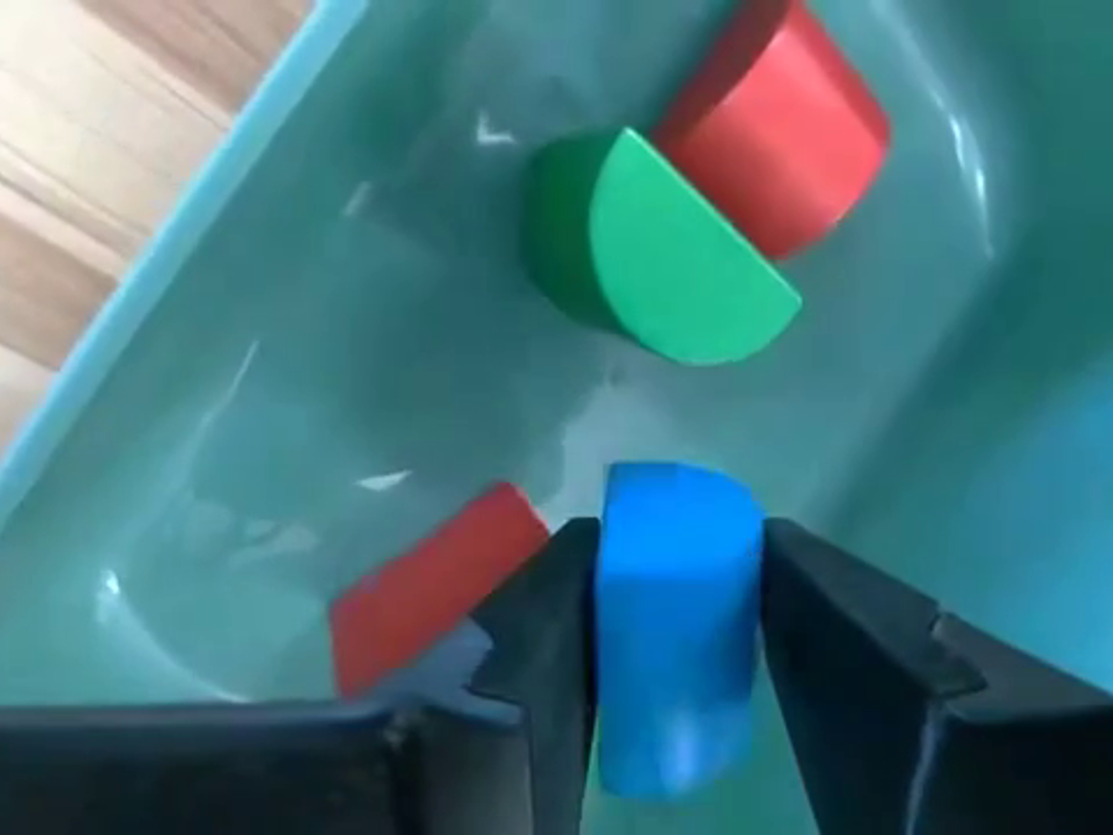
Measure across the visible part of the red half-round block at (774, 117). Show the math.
Real span ≈ 3.4 cm
Endpoints: (709, 55), (858, 199)
Span in pixels = √((858 - 709)² + (199 - 55)²) = 207 px
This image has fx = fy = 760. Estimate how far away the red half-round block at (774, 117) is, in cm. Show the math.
Depth = focal length × real span / span in pixels = 760 × 3.4 / 207 = 12.5 cm
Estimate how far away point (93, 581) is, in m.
0.114
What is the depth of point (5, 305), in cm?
10.2
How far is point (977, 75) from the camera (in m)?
0.146
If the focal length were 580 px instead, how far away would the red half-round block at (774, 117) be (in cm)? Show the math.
Depth = focal length × real span / span in pixels = 580 × 3.4 / 207 = 9.5 cm
